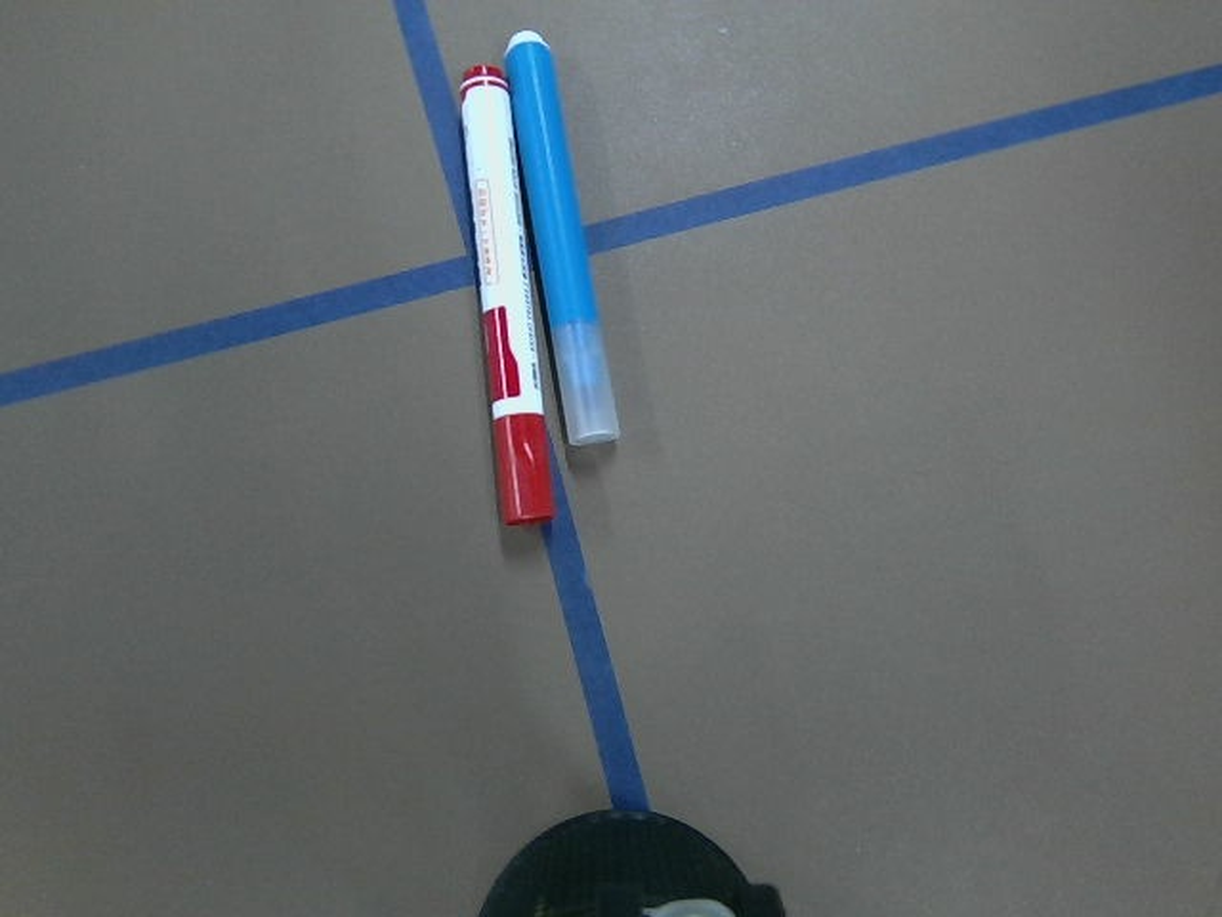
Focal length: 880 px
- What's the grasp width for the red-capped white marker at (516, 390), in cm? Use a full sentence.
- Edge to edge, the red-capped white marker at (516, 390) spans 1.5 centimetres.
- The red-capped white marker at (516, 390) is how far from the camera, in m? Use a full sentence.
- Seen from the camera, the red-capped white marker at (516, 390) lies at a depth of 0.257 metres.
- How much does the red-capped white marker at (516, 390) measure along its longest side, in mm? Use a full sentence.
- The longest side of the red-capped white marker at (516, 390) is approximately 144 millimetres.
